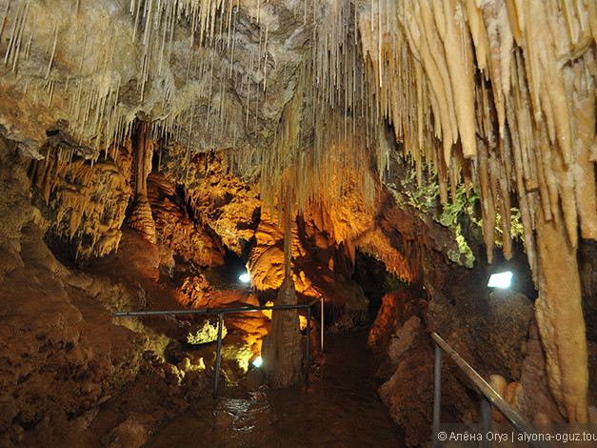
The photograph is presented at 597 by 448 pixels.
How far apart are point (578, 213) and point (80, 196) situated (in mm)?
7107

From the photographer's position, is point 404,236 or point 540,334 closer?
point 540,334

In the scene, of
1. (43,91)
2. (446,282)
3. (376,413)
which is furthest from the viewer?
(446,282)

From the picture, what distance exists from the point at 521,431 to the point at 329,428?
377 cm

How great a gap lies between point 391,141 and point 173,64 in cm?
330

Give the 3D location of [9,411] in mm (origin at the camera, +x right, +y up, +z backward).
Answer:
(-2636, -1706, -3256)

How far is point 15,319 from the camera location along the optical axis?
3.66 m

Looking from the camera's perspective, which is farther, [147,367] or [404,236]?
[404,236]

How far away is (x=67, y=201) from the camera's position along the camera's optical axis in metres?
6.16

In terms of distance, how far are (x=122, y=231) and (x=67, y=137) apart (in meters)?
4.10

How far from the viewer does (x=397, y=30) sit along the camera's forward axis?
3270 millimetres

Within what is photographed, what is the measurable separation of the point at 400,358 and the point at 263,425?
3394mm

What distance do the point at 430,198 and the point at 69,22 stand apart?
212 inches

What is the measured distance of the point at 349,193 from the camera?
754 centimetres

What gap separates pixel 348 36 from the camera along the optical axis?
13.8 ft

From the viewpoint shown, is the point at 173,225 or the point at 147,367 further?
the point at 173,225

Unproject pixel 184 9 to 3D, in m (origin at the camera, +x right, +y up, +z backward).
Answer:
(-1.24, 2.33, -3.82)

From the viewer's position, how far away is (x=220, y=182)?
1116 centimetres

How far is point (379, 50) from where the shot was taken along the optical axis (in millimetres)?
3325

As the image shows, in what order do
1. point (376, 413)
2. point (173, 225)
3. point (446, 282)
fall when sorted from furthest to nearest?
1. point (173, 225)
2. point (446, 282)
3. point (376, 413)

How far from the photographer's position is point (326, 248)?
12346mm

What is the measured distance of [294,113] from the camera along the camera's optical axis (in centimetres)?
539

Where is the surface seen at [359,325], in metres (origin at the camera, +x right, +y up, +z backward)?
(2.11, -3.49, -12.00)
